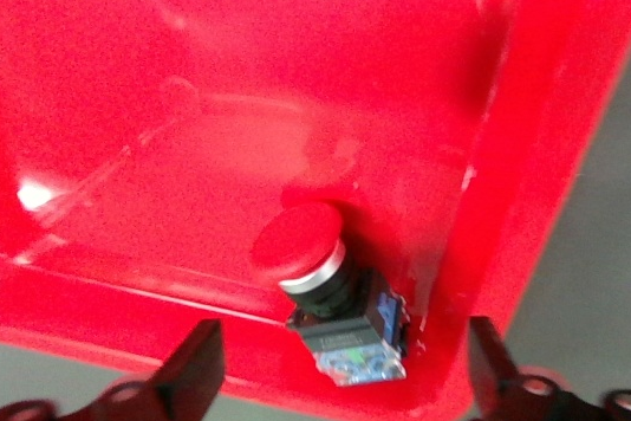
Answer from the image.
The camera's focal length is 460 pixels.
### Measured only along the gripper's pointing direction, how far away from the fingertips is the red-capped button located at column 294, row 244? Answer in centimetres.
0.6

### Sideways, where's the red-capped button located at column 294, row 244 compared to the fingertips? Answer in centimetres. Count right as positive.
-1.9

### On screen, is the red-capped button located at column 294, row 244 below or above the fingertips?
above

